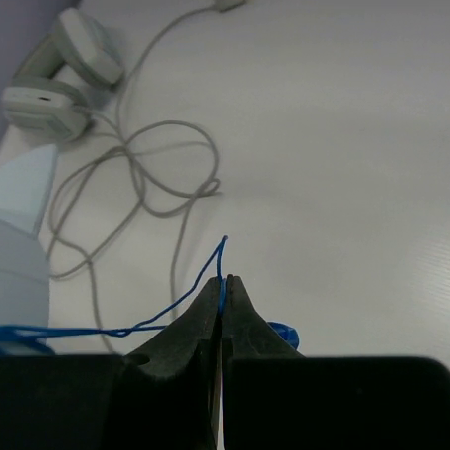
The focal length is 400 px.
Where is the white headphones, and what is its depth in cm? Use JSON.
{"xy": [40, 103], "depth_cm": 47.8}
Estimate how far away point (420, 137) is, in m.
0.352
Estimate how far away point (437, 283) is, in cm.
30.7
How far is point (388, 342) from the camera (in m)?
0.307
